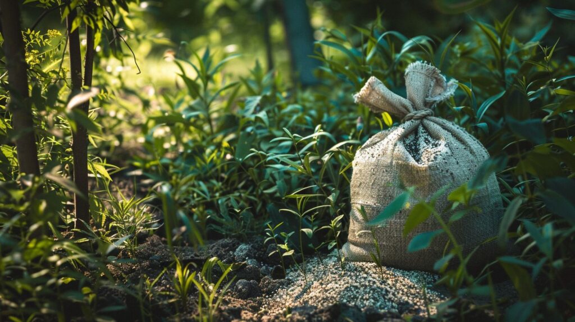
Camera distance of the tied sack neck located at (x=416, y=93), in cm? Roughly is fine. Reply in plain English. I'd estimate 115 centimetres.
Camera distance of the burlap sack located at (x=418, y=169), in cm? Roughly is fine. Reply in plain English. I'd estimate 105 centimetres.
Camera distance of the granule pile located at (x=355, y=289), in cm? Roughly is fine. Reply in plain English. I'd estimate 102 centimetres.
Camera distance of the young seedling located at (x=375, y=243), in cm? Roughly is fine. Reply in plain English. I'd estimate 106 centimetres.
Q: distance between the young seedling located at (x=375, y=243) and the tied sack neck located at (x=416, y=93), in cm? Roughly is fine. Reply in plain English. Straight line: 27 centimetres.
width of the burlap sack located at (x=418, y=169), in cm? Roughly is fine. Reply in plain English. Somewhere near 23 centimetres.
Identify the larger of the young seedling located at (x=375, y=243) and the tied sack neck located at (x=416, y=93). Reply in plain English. Larger one: the tied sack neck.
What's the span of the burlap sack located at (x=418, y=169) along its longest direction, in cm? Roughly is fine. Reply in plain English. It's about 32 centimetres long.
